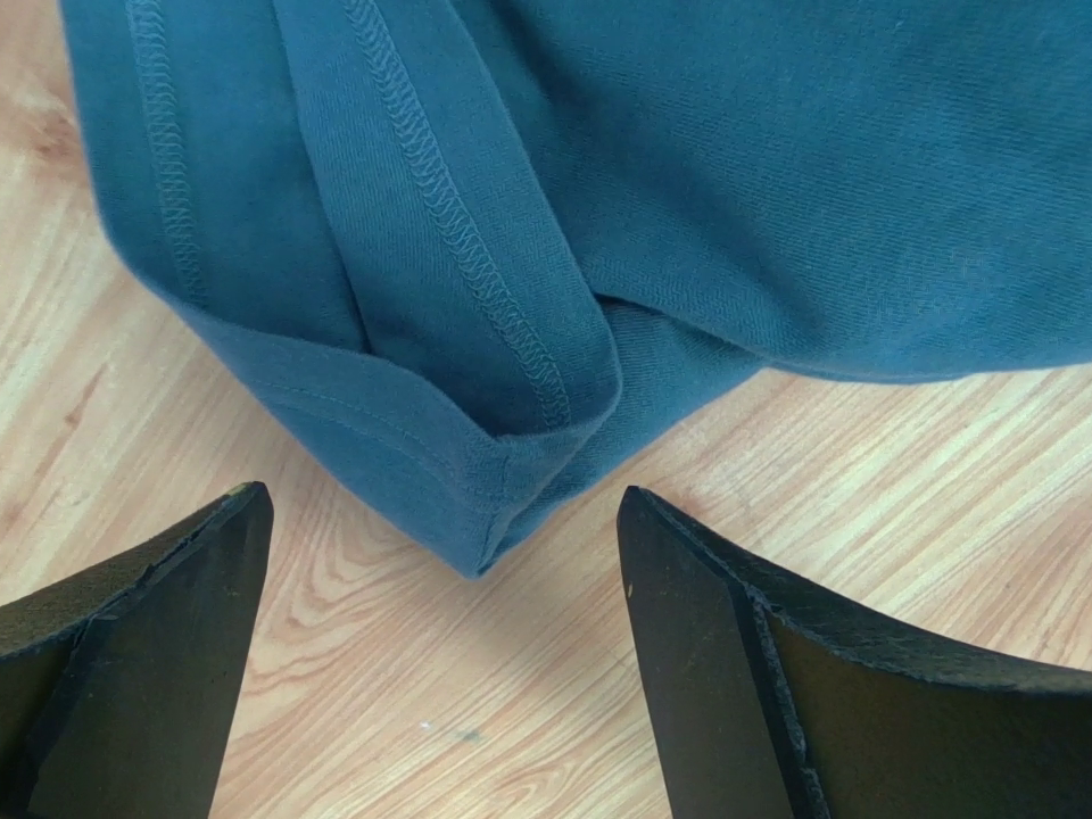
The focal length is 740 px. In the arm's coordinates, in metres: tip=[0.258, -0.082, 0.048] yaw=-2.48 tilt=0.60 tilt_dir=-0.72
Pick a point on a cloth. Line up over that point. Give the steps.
Cloth: pixel (496, 214)
Spot straight below the gripper: (450, 492)
Offset right in the image ≈ 0.008 m
Offset up in the image ≈ 0.057 m
Image right, in the arm's axes = (cos(yaw), sin(yaw)) = (cos(-2.48), sin(-2.48)) = (-0.789, -0.614)
Image up, in the arm's axes = (-sin(yaw), cos(yaw)) = (0.614, -0.789)
Move = offset right × image right + offset up × image up = 0.008 × (-0.789, -0.614) + 0.057 × (0.614, -0.789) = (0.029, -0.050) m
Goal = tip + move = (0.258, -0.082) + (0.029, -0.050) = (0.287, -0.132) m
Distance to move = √(0.029² + (-0.050)²) = 0.058 m
Lined up before moving (within 0.02 m)? 0.058 ≥ 0.02, so no
